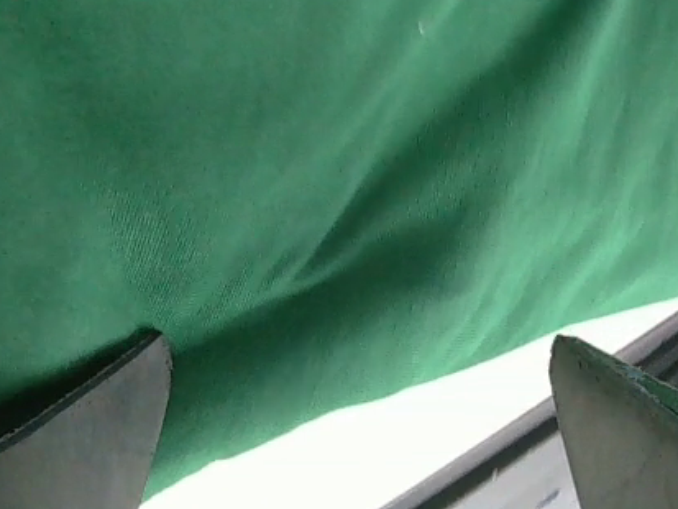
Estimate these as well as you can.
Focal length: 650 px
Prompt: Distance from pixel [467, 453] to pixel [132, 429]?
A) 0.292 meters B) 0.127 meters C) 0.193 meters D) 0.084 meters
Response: C) 0.193 meters

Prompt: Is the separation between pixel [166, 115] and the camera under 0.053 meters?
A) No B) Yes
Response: A) No

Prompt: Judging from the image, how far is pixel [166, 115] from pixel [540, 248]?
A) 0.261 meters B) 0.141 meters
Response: B) 0.141 meters

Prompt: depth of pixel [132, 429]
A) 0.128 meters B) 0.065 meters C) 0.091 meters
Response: A) 0.128 meters

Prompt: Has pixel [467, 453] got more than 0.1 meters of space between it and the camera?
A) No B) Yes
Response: B) Yes

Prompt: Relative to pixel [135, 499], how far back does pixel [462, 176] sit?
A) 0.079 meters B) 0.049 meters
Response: B) 0.049 meters

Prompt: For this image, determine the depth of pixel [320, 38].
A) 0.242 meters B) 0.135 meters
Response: B) 0.135 meters

